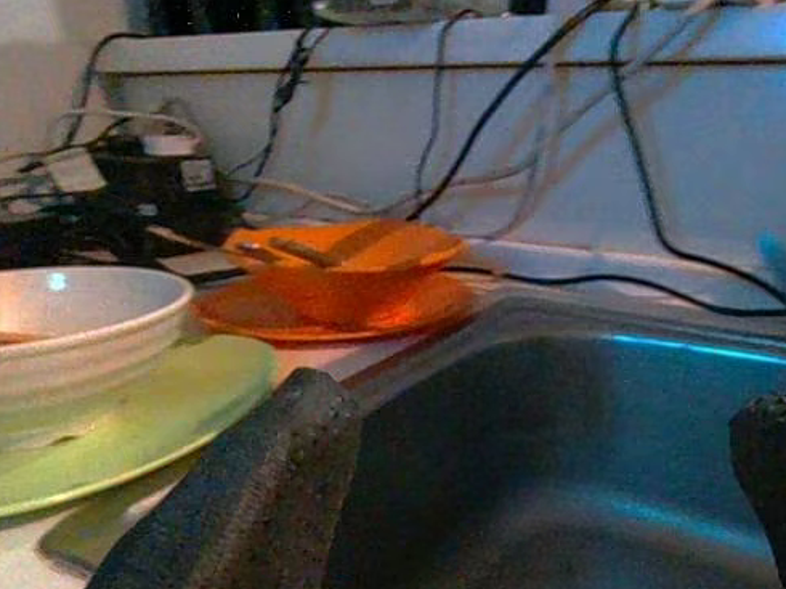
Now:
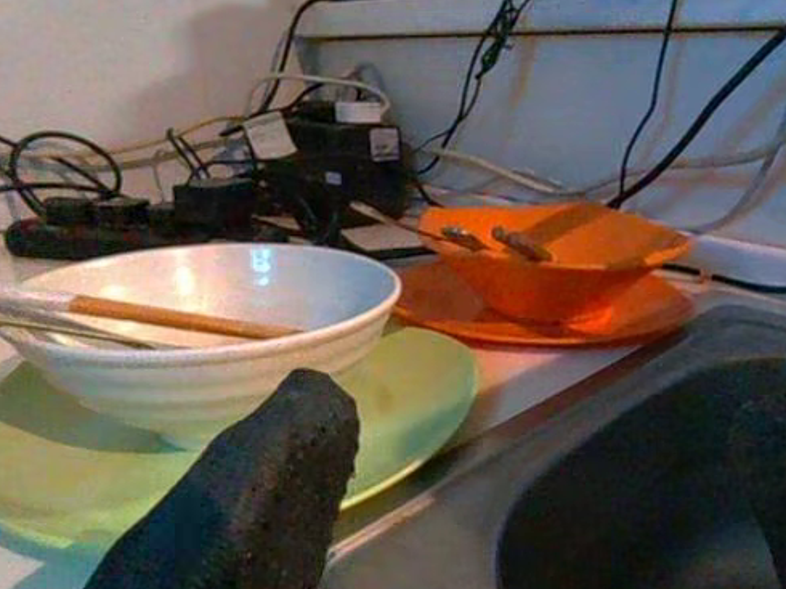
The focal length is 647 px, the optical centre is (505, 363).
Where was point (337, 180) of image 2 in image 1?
[152, 211]
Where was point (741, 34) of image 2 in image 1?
[497, 70]
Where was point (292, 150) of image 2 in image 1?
[101, 183]
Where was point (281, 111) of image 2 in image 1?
[85, 146]
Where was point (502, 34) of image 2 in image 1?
[297, 70]
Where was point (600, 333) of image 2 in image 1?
[393, 326]
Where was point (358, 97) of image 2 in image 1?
[167, 130]
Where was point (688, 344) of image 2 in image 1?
[471, 330]
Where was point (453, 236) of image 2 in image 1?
[248, 251]
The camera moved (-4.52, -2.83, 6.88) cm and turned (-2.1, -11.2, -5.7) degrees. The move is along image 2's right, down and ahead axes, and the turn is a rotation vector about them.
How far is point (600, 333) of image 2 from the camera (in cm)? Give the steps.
Match in image 1: (393, 326)
Lens distortion: small
With the camera's turn undone = (393, 326) rotated by (2.1, 11.2, 5.7) degrees = (526, 298)
Shift in x = 526 - 600 = -74 px
Pixels from centre = 526 - 505 = 21 px
Depth = (focal length * move right - pixels from centre * move ahead) / shift = (647 * (-4.52) - 21 * 6.88) / (-74) = (-2924.44 - 144.48) / (-74) = -3068.92 / (-74) = 41.5 cm
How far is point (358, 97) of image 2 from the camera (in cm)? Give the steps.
Match in image 1: (167, 130)
Lens distortion: small
With the camera's turn undone = (167, 130) rotated by (2.1, 11.2, 5.7) degrees = (335, 97)
Shift in x = 335 - 358 = -23 px
Pixels from centre = 335 - 505 = -170 px
Depth = (focal length * move right - pixels from centre * move ahead) / shift = (647 * (-4.52) - (-170) * 6.88) / (-23) = (-2924.44 - (-1169.6)) / (-23) = -1754.84 / (-23) = 76.3 cm
